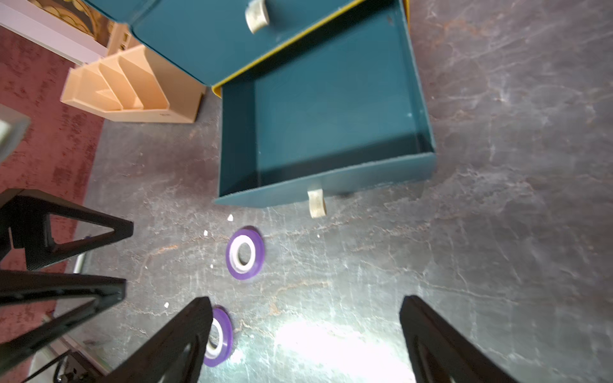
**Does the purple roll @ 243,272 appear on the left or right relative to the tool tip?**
Left

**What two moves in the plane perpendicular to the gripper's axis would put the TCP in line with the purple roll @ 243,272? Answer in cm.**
7 cm left, then 10 cm down

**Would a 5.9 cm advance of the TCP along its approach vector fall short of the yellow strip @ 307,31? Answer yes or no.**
Yes

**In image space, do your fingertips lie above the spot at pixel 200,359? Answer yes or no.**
Yes

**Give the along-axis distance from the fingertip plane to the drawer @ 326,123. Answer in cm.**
18 cm

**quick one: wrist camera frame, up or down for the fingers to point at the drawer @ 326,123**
Up

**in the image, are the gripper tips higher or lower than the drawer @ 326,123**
Lower

